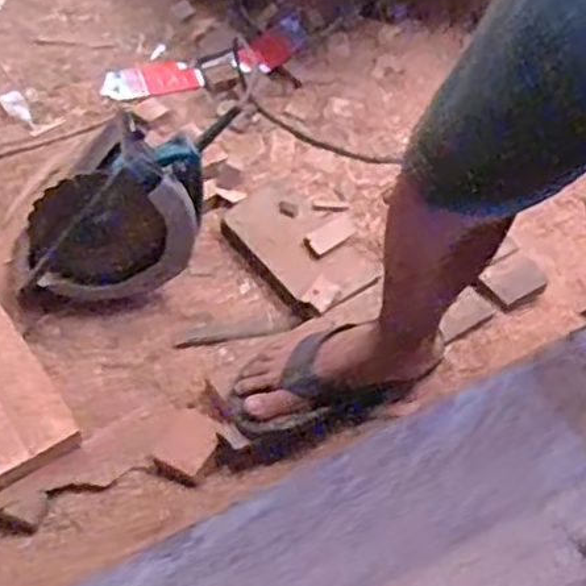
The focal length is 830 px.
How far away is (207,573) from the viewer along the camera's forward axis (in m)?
0.228

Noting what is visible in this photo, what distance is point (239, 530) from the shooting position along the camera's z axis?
0.234 m

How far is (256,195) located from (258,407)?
386mm

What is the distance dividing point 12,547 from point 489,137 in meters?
0.711

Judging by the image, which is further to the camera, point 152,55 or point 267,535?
point 152,55

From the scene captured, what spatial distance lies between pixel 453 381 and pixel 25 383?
1.749 feet

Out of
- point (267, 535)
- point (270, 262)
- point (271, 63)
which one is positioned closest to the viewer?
point (267, 535)

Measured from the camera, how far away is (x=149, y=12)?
4.789ft

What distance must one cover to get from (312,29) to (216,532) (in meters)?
1.321

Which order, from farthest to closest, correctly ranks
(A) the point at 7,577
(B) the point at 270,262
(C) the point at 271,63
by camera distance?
1. (C) the point at 271,63
2. (B) the point at 270,262
3. (A) the point at 7,577

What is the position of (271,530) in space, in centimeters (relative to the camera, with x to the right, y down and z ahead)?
(-0.6, 6.7, 23.6)

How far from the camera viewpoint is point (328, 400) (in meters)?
1.006

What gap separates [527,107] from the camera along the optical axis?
0.562 m

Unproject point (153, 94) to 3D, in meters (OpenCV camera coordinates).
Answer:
(-0.235, -0.334, 1.375)

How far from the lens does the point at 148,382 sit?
3.535 feet

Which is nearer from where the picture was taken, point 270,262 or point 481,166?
point 481,166

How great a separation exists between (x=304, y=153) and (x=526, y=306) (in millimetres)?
425

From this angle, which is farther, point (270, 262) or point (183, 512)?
point (270, 262)

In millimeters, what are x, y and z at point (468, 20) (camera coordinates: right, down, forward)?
(313, -489, 1493)

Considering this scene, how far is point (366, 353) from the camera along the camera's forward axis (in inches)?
39.35

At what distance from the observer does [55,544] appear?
0.946 m

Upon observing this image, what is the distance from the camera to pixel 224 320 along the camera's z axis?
1.134 meters

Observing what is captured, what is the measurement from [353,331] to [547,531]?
773 mm
